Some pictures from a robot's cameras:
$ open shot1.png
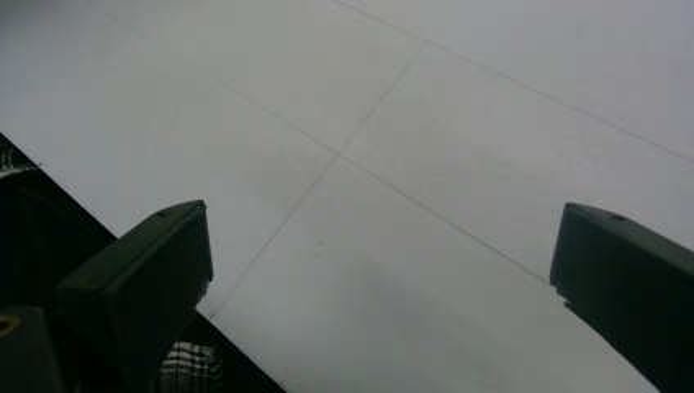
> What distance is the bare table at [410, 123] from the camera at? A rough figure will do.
It's about 202 millimeters away.
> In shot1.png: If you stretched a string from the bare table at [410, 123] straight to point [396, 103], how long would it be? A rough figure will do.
Around 15 millimeters.
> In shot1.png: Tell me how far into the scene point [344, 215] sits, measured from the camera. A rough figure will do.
It's about 188 millimeters away.
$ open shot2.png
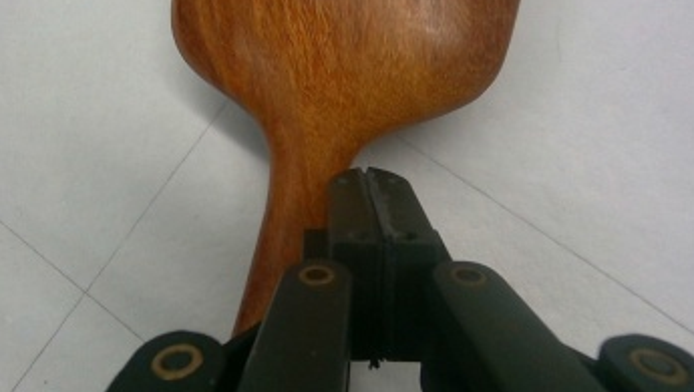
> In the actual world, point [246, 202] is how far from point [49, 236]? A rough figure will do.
Roughly 64 millimeters in a straight line.
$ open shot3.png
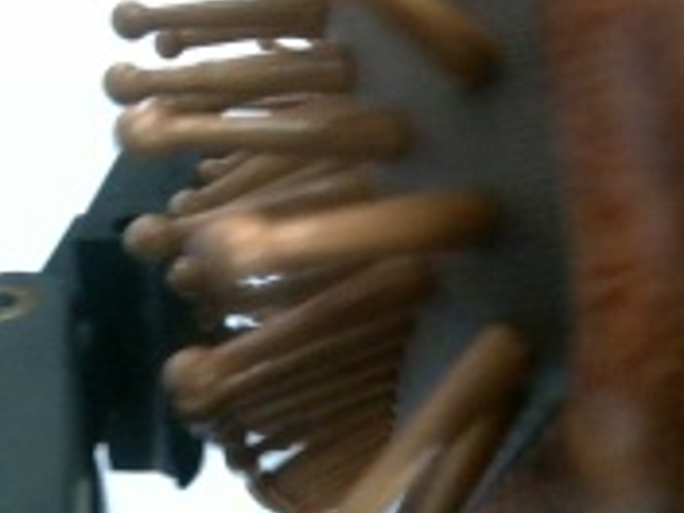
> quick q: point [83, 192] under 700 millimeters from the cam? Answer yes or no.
yes
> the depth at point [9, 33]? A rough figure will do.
About 331 millimeters.
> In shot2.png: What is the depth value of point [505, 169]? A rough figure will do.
Maybe 128 millimeters.
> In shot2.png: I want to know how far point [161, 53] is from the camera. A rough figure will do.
Around 136 millimeters.
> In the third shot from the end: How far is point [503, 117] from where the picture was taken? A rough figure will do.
About 196 millimeters.
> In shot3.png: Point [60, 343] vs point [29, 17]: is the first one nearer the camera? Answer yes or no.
yes
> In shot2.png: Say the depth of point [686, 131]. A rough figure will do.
I'd estimate 127 millimeters.
